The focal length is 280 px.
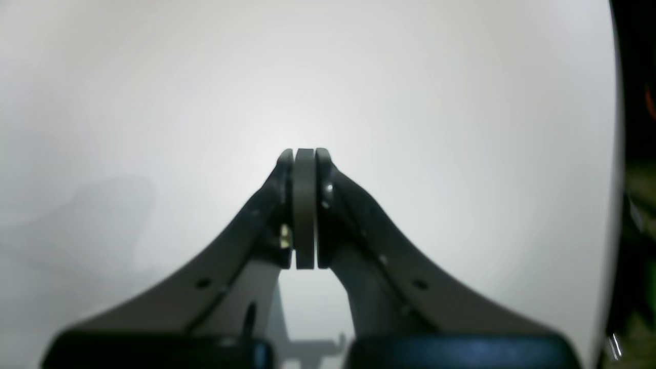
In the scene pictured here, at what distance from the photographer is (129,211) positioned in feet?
0.737

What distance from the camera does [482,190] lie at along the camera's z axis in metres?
0.316

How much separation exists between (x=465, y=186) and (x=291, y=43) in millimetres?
235

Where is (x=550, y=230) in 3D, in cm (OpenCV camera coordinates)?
(26.8, 5.5, 33.5)

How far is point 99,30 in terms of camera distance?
22.9 cm

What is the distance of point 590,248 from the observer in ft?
1.132

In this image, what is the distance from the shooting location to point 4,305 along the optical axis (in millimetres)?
197

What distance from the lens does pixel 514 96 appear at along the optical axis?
0.341m

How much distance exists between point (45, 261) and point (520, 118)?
19.12 inches

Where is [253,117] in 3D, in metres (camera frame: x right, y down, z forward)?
(-0.068, -0.062, 0.257)

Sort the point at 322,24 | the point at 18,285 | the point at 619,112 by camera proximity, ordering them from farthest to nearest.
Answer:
the point at 619,112 → the point at 322,24 → the point at 18,285

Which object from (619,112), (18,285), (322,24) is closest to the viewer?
(18,285)

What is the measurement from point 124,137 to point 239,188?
0.100 meters

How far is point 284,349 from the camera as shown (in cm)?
24.5

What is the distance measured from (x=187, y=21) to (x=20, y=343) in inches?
11.05

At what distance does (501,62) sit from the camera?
0.339 metres

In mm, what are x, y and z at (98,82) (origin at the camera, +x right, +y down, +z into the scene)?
(-187, -84, 226)

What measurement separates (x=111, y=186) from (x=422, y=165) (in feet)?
0.932

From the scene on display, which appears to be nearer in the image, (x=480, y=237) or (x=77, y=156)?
(x=77, y=156)

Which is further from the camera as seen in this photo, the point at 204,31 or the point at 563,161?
the point at 563,161

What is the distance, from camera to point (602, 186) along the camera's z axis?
365 mm

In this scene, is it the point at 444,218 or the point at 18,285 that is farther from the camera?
the point at 444,218

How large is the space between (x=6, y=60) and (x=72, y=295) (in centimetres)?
18.8
